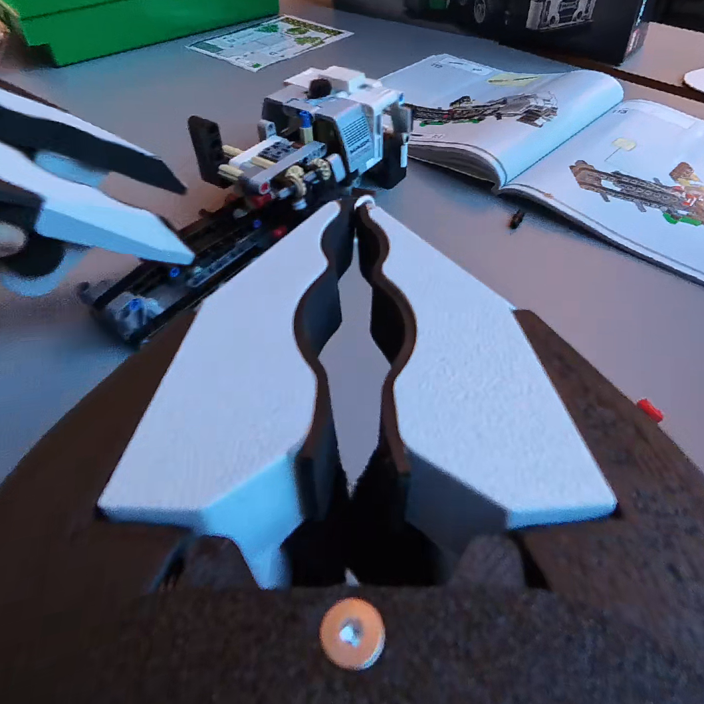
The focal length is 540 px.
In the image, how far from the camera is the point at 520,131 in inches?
13.41

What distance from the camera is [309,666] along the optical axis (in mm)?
53

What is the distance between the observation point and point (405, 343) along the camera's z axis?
0.09m

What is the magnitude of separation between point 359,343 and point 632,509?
19.3 centimetres

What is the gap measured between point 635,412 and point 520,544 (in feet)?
0.09

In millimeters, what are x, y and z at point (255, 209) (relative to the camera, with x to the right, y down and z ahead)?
(-52, -81, 287)

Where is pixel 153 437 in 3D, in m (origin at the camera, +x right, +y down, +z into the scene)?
(-0.027, 0.010, 0.077)

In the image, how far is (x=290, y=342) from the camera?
90 millimetres

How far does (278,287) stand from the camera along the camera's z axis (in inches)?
3.98

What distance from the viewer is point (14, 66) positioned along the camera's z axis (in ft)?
1.68

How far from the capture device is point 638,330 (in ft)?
0.83

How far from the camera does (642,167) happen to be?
333mm

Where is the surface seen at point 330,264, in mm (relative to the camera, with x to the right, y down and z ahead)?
(-4, -19, 107)

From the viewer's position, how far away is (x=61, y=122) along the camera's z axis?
24.1 cm
